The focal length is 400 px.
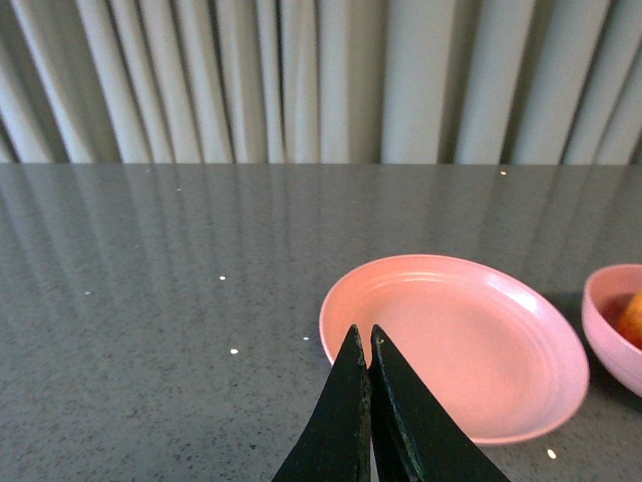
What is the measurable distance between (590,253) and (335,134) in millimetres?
401

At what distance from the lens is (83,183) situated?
2.095 ft

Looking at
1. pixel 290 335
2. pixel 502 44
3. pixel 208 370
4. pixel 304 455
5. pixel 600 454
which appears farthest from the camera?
pixel 502 44

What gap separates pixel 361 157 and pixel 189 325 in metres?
0.47

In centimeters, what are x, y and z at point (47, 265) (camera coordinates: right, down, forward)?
(-29.9, 2.0, 43.4)

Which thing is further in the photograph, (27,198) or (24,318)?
(27,198)

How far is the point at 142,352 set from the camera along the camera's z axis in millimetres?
323

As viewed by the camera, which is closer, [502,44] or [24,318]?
[24,318]

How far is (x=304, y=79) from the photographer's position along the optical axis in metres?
0.60

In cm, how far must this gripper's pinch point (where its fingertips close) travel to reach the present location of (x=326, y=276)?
31.4

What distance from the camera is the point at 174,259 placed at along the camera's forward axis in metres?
0.45

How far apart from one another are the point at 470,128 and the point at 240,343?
0.54 metres

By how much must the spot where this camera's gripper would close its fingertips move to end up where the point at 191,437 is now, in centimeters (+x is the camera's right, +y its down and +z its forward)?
(-9.4, 10.3, 15.8)

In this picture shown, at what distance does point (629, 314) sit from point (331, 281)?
249 millimetres

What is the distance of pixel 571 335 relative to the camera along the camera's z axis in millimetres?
301

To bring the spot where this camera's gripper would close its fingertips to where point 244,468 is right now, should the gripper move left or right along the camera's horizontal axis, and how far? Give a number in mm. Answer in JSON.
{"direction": "left", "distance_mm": 55}

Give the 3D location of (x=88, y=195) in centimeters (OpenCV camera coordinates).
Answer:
(-34.8, -7.7, 59.6)

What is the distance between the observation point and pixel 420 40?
583 millimetres

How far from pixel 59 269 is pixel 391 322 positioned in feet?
1.16

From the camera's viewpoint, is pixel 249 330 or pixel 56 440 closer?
pixel 56 440

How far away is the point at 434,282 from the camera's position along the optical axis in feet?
1.28

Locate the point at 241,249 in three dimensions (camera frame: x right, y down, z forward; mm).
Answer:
(-92, 3, 463)

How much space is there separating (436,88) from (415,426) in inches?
25.40

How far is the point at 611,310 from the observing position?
32.7 centimetres

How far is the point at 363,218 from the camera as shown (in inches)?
20.97

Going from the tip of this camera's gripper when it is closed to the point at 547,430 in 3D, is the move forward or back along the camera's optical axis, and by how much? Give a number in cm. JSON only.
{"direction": "forward", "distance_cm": 13.2}

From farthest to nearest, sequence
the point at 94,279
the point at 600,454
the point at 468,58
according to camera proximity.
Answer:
the point at 468,58, the point at 94,279, the point at 600,454
